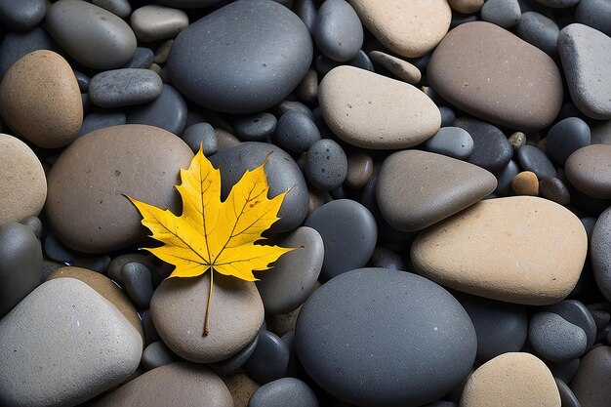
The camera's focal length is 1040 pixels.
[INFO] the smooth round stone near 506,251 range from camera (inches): 24.5
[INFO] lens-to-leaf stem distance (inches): 23.4
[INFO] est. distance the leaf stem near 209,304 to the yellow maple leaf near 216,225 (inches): 1.8
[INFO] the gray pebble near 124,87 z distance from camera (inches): 25.5
